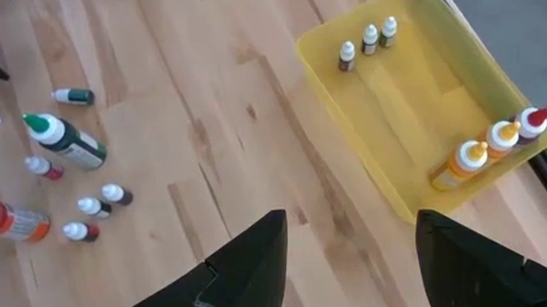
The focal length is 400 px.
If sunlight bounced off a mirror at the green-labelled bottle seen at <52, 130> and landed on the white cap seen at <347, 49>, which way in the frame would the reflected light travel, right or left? right
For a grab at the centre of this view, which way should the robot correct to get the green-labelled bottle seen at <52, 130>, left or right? left
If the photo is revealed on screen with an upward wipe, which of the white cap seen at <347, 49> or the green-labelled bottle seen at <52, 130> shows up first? the green-labelled bottle
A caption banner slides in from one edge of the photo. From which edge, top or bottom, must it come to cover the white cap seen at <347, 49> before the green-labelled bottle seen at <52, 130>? top
